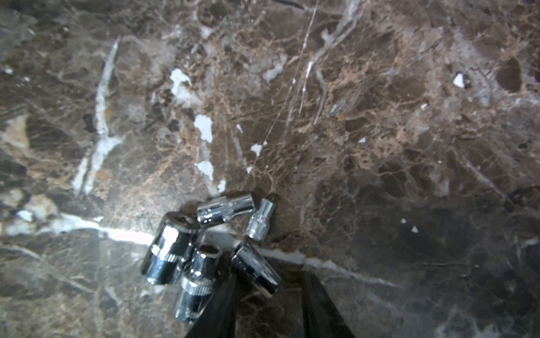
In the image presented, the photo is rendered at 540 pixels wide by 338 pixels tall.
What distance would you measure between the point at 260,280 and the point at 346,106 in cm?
9.2

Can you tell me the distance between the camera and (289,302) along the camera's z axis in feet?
0.331

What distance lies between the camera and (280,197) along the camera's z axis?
99mm

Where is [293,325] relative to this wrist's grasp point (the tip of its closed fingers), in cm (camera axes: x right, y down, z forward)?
(1.3, 2.5, 0.6)

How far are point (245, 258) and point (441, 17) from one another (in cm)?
15.6

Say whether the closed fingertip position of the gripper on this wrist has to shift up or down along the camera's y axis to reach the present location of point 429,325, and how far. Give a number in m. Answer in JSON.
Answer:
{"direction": "down", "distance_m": 0.029}

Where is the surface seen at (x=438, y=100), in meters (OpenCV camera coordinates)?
(0.093, -0.037, 0.103)

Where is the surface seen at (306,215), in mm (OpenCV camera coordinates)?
(21, 21, 100)

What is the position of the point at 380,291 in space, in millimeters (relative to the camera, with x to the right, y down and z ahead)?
(62, 60, 104)

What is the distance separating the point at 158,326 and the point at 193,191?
6.7 cm

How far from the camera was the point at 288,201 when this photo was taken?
9.9 cm

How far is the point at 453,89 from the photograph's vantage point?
10.3 centimetres

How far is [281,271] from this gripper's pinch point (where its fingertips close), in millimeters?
9

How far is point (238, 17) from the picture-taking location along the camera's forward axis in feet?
0.311

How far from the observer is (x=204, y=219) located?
8.6cm

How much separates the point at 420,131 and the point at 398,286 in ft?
0.261

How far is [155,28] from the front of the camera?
0.304 feet

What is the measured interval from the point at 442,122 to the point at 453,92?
0.65 inches

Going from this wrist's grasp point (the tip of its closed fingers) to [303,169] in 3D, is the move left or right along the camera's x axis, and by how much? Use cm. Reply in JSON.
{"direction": "right", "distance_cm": 1.8}

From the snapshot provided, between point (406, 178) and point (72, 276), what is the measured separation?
0.584 ft

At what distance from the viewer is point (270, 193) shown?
0.099m

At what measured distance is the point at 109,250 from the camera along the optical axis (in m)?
0.094
